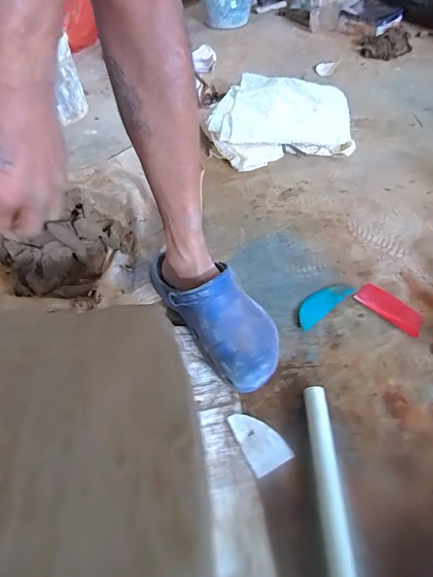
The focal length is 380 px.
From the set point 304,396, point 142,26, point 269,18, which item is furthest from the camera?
point 269,18

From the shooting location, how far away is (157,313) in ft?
1.534

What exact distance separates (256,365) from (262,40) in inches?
51.63

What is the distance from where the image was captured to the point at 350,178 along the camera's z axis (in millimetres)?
829

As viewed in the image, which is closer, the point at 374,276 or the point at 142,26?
the point at 142,26

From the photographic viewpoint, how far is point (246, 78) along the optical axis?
0.987m

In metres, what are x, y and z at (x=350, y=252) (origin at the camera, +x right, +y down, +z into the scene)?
(0.245, -0.066, 0.690)

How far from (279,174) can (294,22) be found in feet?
3.105

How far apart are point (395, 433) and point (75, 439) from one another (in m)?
0.397

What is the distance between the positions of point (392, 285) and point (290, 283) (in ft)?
0.557

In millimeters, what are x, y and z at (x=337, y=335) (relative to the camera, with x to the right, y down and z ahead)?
(189, 73, 588)

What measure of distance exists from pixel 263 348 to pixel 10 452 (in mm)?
315

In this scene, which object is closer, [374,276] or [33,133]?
[33,133]

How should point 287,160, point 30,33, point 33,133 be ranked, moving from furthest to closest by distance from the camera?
point 287,160 > point 33,133 > point 30,33

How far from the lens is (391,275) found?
65.2 cm

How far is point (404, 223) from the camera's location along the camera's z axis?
28.74 inches

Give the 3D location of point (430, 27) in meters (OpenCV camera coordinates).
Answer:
(0.724, -0.880, 1.269)

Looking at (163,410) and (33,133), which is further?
(163,410)

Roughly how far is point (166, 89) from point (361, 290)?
434 millimetres

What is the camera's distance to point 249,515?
43.6 centimetres

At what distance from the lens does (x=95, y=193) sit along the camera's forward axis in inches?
30.94

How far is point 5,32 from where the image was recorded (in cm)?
25.7

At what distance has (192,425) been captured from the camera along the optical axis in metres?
0.380
